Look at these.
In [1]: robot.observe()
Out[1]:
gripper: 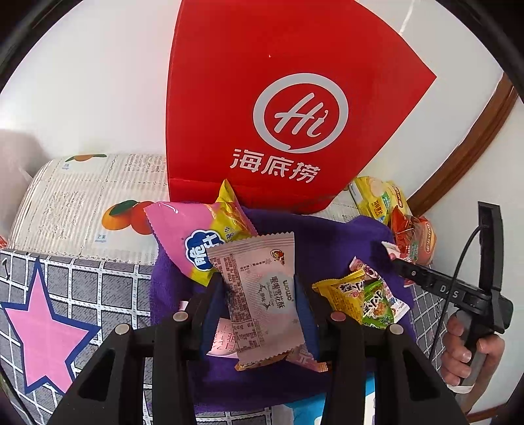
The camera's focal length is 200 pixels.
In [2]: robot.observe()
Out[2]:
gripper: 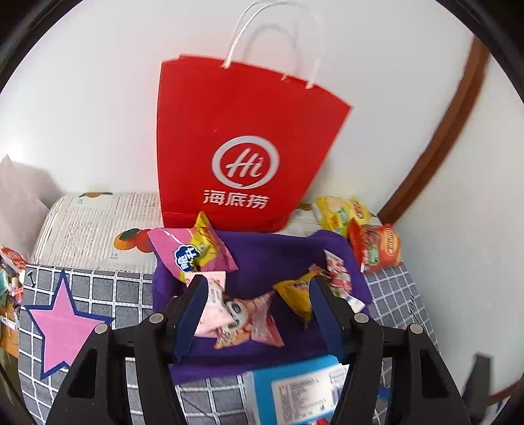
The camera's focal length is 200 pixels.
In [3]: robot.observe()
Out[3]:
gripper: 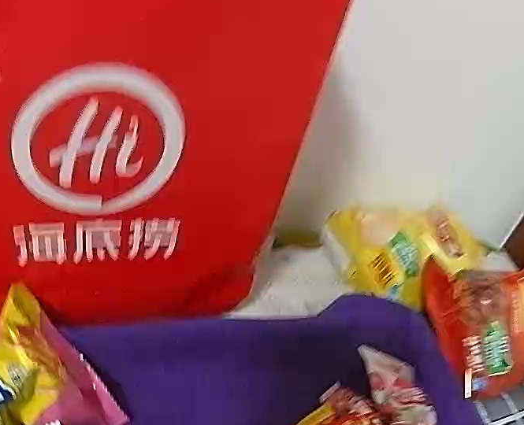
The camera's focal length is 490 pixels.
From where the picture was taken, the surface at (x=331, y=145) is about 44.4 centimetres away.
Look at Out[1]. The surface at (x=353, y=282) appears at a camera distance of 21.7 centimetres.
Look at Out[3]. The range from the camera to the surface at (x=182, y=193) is 26.4 centimetres.
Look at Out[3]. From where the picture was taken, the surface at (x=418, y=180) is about 51.6 centimetres away.
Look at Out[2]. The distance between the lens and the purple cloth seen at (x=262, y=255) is 34.1 centimetres.
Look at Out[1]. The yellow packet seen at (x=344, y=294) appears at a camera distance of 20.2 centimetres.
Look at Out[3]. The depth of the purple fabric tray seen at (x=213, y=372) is 30.2 centimetres.
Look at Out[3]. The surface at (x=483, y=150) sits 51.7 centimetres from the camera.
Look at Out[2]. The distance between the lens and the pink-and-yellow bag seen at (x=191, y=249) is 24.3 centimetres.
